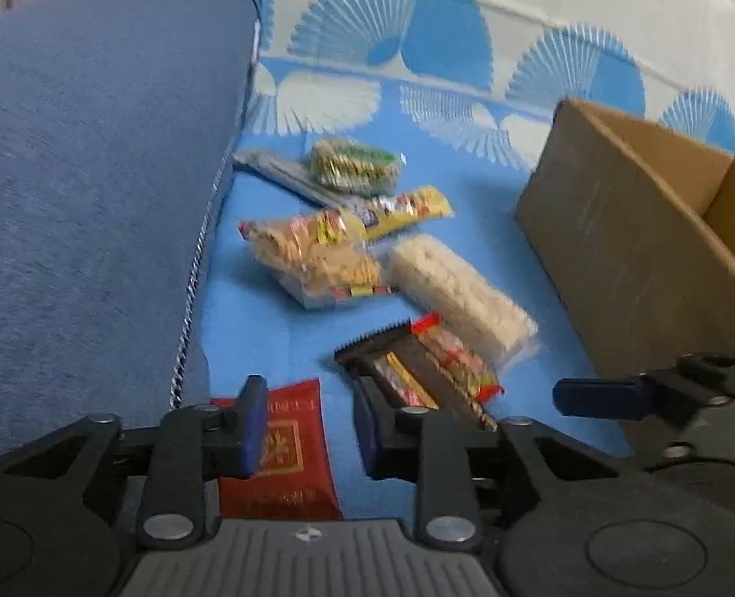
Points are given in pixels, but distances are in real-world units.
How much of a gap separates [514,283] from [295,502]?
0.831ft

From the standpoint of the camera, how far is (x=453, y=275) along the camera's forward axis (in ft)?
1.038

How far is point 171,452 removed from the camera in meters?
0.080

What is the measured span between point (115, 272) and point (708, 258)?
283 millimetres

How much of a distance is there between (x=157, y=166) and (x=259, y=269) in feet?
0.504

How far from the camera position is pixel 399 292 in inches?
13.12

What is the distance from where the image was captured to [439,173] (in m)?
0.485

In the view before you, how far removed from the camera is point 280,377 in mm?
259

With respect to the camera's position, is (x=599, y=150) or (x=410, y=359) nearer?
(x=410, y=359)

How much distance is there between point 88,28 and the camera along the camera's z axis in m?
0.181

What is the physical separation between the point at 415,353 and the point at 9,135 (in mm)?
222

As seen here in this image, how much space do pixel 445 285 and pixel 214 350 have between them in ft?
0.492

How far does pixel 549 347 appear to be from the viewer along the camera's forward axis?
1.067 ft

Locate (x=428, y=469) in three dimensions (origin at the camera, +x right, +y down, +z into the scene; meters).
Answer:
(0.011, 0.030, 0.080)

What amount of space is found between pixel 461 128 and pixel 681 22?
483mm

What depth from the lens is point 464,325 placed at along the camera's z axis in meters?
0.298

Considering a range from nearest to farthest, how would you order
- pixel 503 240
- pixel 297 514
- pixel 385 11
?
pixel 297 514
pixel 503 240
pixel 385 11

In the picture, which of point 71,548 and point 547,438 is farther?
point 547,438

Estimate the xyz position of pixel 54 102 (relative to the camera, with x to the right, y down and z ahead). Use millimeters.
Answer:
(-107, -68, 130)

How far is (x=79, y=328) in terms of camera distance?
0.109m

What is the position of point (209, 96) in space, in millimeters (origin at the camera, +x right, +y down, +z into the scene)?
(-96, -125, 266)

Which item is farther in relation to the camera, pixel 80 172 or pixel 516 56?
pixel 516 56

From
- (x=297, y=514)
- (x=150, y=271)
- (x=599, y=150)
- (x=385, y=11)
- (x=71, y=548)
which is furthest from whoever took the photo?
(x=385, y=11)
